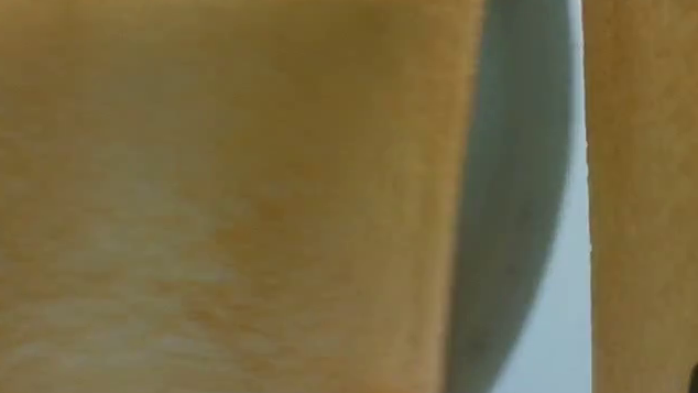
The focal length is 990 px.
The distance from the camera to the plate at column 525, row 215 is 22.3cm.
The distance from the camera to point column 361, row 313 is 18.4cm.
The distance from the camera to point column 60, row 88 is 14.6cm.
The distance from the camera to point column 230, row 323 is 16.8cm.
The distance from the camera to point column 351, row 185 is 17.9cm.
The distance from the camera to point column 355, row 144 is 17.8cm.
